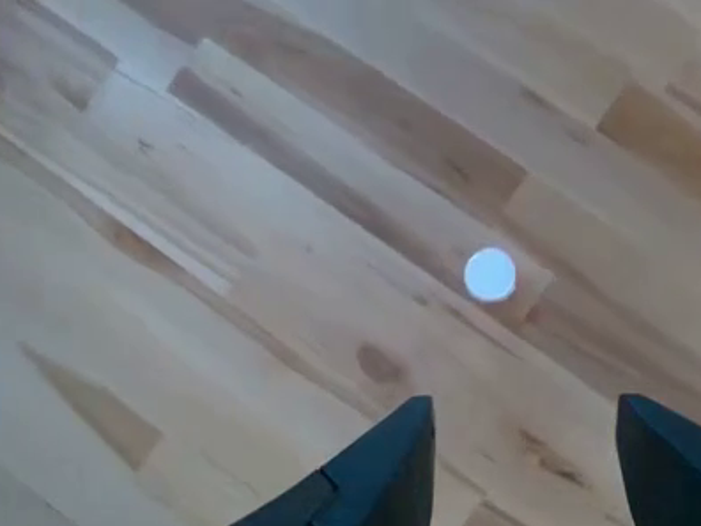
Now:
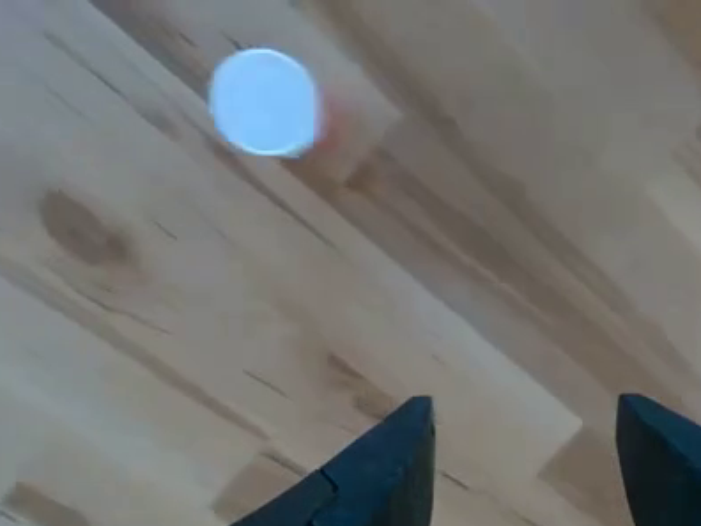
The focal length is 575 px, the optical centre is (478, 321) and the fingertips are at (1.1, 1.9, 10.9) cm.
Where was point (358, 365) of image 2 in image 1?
[540, 436]
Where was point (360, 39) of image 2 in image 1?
[528, 238]
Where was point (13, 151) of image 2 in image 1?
[346, 326]
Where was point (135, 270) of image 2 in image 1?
[406, 385]
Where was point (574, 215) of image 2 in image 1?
[673, 321]
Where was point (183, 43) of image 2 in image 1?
[435, 258]
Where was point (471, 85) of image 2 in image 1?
[593, 252]
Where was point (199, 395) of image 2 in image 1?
[441, 464]
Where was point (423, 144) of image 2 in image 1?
[569, 289]
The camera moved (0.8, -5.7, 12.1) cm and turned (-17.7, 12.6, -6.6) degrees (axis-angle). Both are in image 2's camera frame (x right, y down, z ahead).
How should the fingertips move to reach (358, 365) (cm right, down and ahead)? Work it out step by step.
Match in image 1: (540, 436)
Lens distortion: small
With the camera's turn undone = (540, 436) rotated by (17.7, -12.6, 6.6) degrees = (409, 255)
Shift in y = 255 - 365 = -110 px
Pixels from centre = 255 - 321 = -66 px
Depth = (focal length * move down - pixels from centre * move ahead) / shift = (575 * (-5.7) - (-66) * 12.1) / (-110) = (-3277.5 - (-798.6)) / (-110) = -2478.9 / (-110) = 22.5 cm
Right of the camera = (x - centre x) * depth / focal length = (358 - 478) * 22.5 / 575 = -4.7 cm
Down from the camera = (y - centre y) * depth / focal length = (365 - 321) * 22.5 / 575 = 1.7 cm
Offset = (right, down, depth) - fingertips = (-4.7, 1.7, 22.5) - (1.1, 1.9, 10.9) = (-5.8, -0.2, 11.6) cm
Is that point where the fingertips would close? no
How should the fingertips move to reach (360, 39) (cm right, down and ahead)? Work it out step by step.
Match in image 1: (528, 238)
Lens distortion: small
With the camera's turn undone = (528, 238) rotated by (17.7, -12.6, 6.6) degrees = (420, 40)
Shift in x = 420 - 360 = 60 px
Pixels from centre = 420 - 478 = -58 px
Depth = (focal length * move right - pixels from centre * move ahead) / shift = (575 * 0.8 - (-58) * 12.1) / 60 = (460 - (-701.8)) / 60 = 1161.8 / 60 = 19.4 cm
Right of the camera = (x - centre x) * depth / focal length = (360 - 478) * 19.4 / 575 = -4.0 cm
Down from the camera = (y - centre y) * depth / focal length = (39 - 321) * 19.4 / 575 = -9.5 cm
Offset = (right, down, depth) - fingertips = (-4.0, -9.5, 19.4) - (1.1, 1.9, 10.9) = (-5.1, -11.4, 8.5) cm
Is that point where the fingertips would close? no
